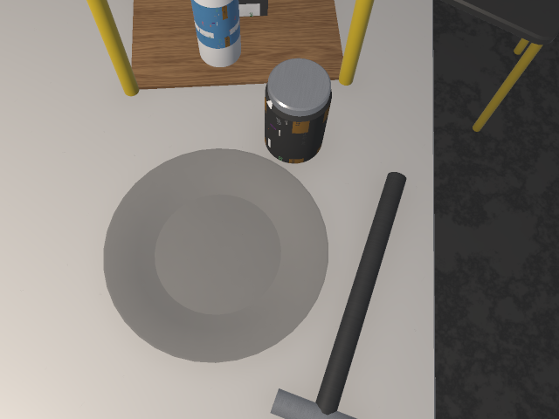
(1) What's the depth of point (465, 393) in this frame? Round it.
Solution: around 143 centimetres
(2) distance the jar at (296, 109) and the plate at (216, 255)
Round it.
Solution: around 20 centimetres
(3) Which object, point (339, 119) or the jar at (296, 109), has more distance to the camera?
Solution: point (339, 119)
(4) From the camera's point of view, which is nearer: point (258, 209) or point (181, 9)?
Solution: point (258, 209)
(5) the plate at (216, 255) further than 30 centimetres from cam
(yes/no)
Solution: yes
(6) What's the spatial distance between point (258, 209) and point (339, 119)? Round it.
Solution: around 18 centimetres
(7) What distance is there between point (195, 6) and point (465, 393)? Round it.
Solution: around 125 centimetres
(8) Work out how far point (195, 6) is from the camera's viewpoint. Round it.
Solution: around 65 centimetres
